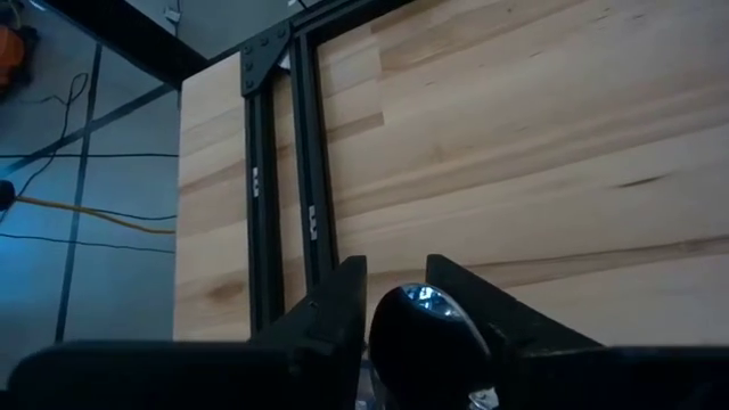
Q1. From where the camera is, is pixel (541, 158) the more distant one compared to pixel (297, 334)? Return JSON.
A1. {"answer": true}

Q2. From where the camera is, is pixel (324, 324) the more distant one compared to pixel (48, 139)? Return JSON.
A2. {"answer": false}

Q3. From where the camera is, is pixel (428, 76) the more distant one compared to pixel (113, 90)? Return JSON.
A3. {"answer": false}

